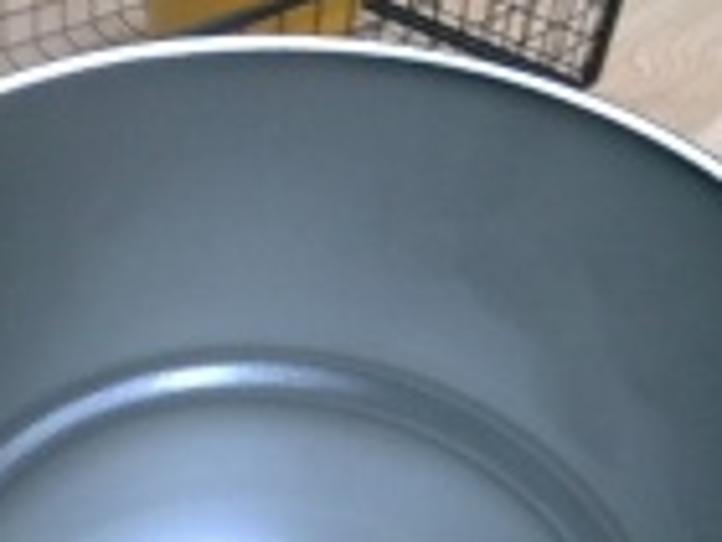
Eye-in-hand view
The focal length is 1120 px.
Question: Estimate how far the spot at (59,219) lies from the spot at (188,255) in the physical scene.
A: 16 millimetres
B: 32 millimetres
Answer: A

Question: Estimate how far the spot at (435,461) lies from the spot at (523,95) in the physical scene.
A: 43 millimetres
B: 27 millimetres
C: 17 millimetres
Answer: A

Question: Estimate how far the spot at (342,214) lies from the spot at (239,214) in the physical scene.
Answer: 10 millimetres.

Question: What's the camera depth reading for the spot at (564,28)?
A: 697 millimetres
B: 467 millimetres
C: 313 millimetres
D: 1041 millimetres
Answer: B

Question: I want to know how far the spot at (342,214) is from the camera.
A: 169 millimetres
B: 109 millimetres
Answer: B

